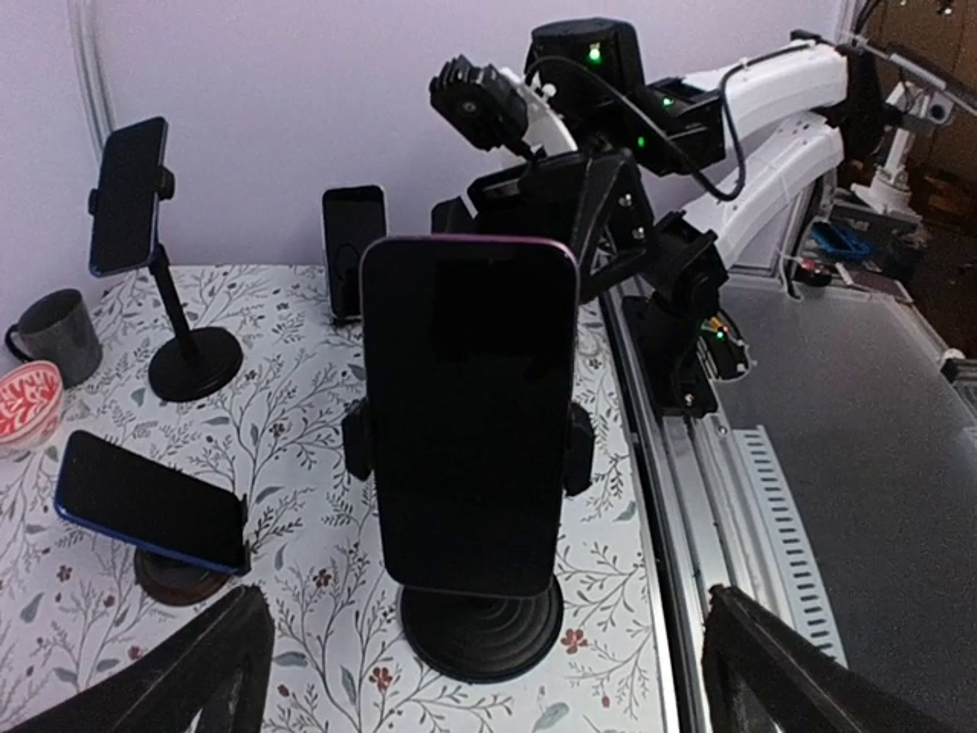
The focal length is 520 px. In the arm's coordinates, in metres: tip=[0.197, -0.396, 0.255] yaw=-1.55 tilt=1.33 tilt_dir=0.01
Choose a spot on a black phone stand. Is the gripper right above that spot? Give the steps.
Black phone stand: pixel (477, 640)
Spot straight below the gripper: below the image
Gap right in the image: about 0.003 m
Gap up in the image: about 0.081 m
Image right, in the arm's axes = (cos(yaw), sin(yaw)) = (cos(-1.55), sin(-1.55)) = (0.021, -1.000)
Image up, in the arm's axes = (-sin(yaw), cos(yaw)) = (1.000, 0.021)
Move = gap right * image right + gap up * image up = 0.003 * (0.021, -1.000) + 0.081 * (1.000, 0.021) = (0.081, -0.001) m
Goal = tip + move = (0.197, -0.396) + (0.081, -0.001) = (0.278, -0.397) m
Length of the move = sqrt(0.081^2 + (-0.001)^2) = 0.081 m
Lined up (within 0.02 m)? 0.081 >= 0.02, so no
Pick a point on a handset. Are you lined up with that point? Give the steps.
Handset: pixel (124, 205)
Spot straight below the gripper: below the image
Gap right in the image: about -0.307 m
Gap up in the image: about 0.323 m
Image right, in the arm's axes = (cos(yaw), sin(yaw)) = (cos(-1.55), sin(-1.55)) = (0.021, -1.000)
Image up, in the arm's axes = (-sin(yaw), cos(yaw)) = (1.000, 0.021)
Move = gap right * image right + gap up * image up = -0.307 * (0.021, -1.000) + 0.323 * (1.000, 0.021) = (0.317, 0.314) m
Goal = tip + move = (0.197, -0.396) + (0.317, 0.314) = (0.514, -0.082) m
Length of the move = sqrt(0.317^2 + 0.314^2) = 0.446 m
Lined up (within 0.02 m)? 0.446 >= 0.02, so no
